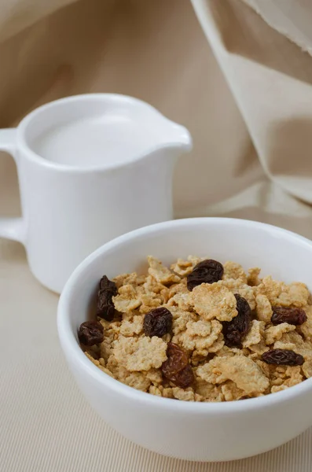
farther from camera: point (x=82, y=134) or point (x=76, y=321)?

Point (x=82, y=134).

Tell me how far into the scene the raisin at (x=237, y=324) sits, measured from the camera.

39.8 centimeters.

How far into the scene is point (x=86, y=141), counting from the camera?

49.7 centimeters.

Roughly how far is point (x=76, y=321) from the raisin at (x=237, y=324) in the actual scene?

6.0 centimeters.

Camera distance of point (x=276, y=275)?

43.7 centimeters.

